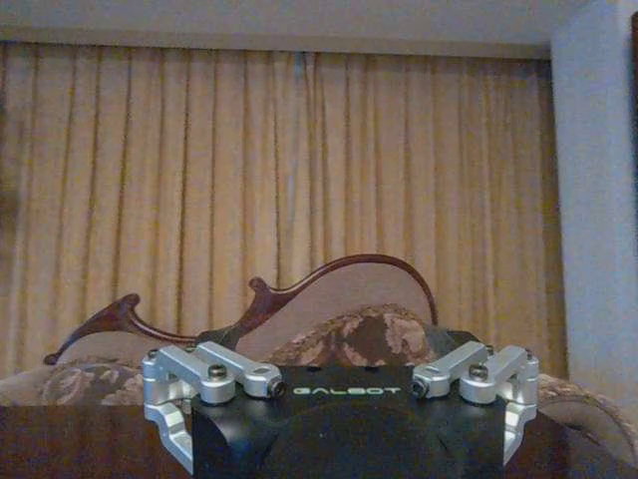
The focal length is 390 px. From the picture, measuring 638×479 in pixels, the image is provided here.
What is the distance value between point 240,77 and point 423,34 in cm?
105.9

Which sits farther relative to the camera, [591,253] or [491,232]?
[491,232]

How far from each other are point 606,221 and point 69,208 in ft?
8.88

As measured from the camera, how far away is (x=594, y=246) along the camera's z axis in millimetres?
1723

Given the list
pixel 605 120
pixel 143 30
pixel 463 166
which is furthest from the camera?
pixel 463 166

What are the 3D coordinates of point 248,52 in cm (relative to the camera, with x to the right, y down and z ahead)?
(-39.8, -114.4, 233.3)

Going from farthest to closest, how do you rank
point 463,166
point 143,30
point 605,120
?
point 463,166
point 143,30
point 605,120

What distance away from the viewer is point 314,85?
2.36 m

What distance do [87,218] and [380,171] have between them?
1.72 metres

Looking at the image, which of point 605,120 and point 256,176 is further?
point 256,176

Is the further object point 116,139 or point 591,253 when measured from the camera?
point 116,139

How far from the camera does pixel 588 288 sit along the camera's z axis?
5.768ft

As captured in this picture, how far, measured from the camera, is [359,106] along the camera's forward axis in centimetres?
236.5

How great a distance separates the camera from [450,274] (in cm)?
230.6

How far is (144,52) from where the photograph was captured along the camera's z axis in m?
2.30

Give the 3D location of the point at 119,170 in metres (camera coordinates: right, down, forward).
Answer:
(-1.130, -0.418, 2.237)

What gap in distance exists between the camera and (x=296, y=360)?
4.736ft

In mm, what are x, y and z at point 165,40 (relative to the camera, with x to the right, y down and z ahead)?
(-843, -1145, 2190)

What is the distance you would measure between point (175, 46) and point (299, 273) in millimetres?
1506

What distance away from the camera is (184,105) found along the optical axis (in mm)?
2284

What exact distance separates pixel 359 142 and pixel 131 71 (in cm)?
141.6

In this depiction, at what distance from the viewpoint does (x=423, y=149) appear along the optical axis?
7.739ft

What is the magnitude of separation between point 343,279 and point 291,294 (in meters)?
0.24
